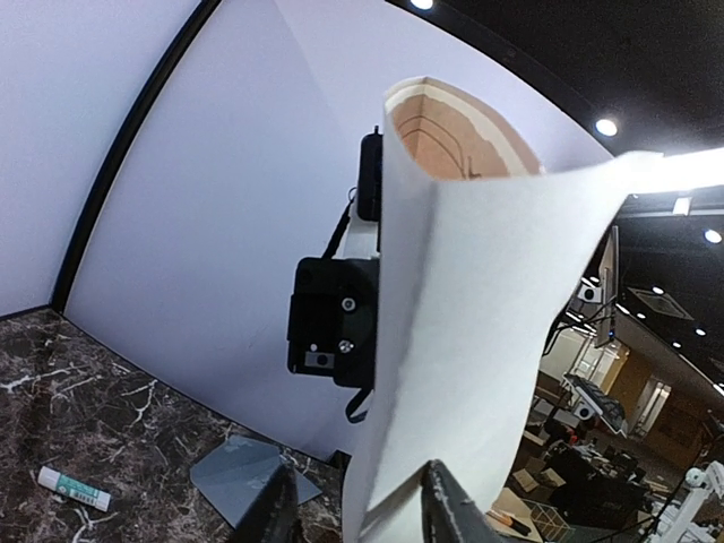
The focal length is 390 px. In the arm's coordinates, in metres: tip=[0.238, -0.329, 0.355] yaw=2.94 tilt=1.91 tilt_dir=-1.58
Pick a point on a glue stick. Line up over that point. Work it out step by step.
Glue stick: pixel (51, 480)
Where the gripper would land: below the image
Error right in the image: about -0.222 m
Error up in the image: about 0.199 m
Image right, in the arm's axes = (cos(yaw), sin(yaw)) = (cos(2.94), sin(2.94)) = (-0.980, 0.200)
Image up, in the arm's axes = (-sin(yaw), cos(yaw)) = (-0.200, -0.980)
Move = error right * image right + error up * image up = -0.222 * (-0.980, 0.200) + 0.199 * (-0.200, -0.980) = (0.178, -0.239) m
Goal = tip + move = (0.238, -0.329) + (0.178, -0.239) = (0.416, -0.568) m
Length of the move = sqrt(0.178^2 + (-0.239)^2) = 0.298 m
Lined up before moving (within 0.02 m)? 0.298 >= 0.02, so no
